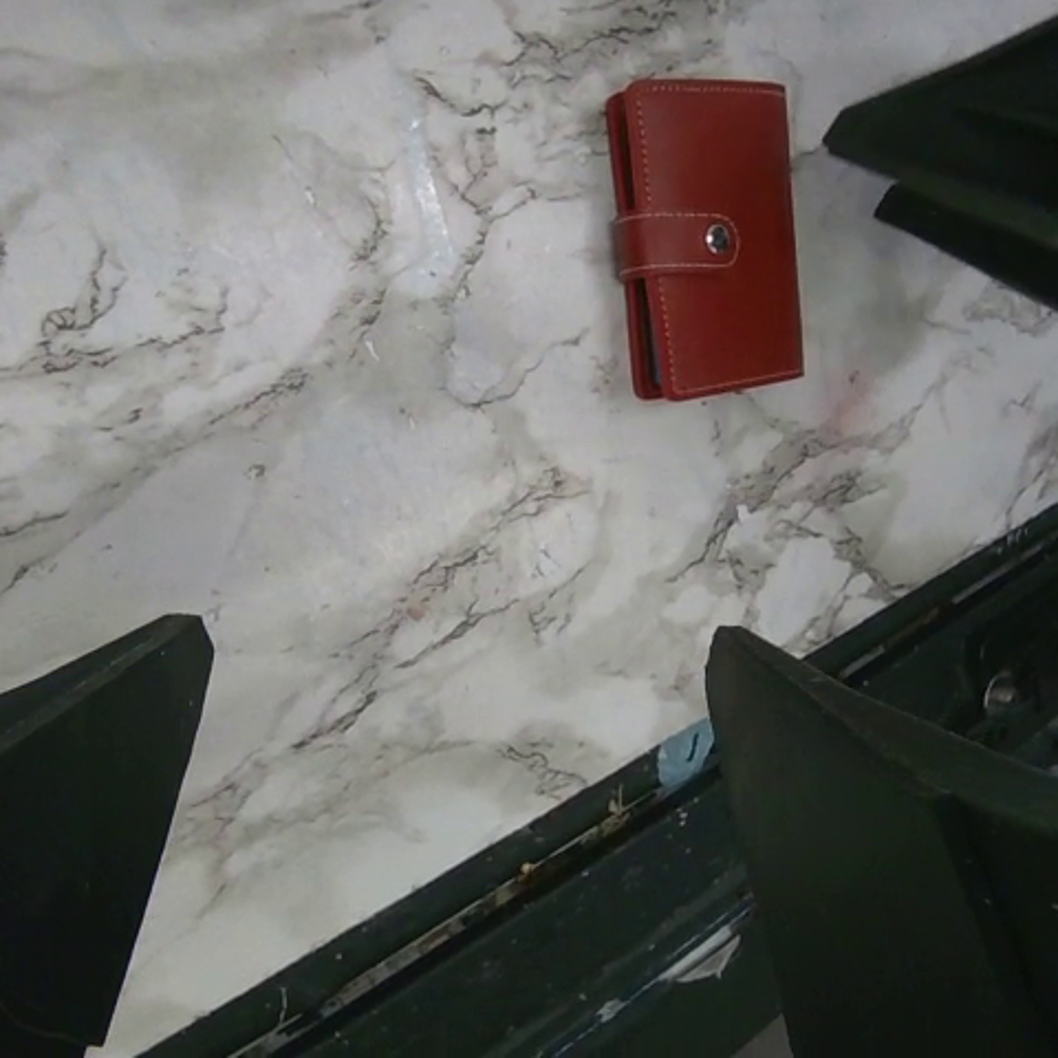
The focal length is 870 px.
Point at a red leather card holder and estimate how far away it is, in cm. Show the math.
Location: (706, 241)
Edges: (695, 82), (715, 394)
Size in the image = √((715 - 695)² + (394 - 82)²) = 313 px
Real size ≈ 10.3 cm
Distance = focal length · real size / size in the image = 870 · 10.3 / 313 = 28.6 cm
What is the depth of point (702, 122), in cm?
28.8
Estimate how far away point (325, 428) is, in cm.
25.7
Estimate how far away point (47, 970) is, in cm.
9.7
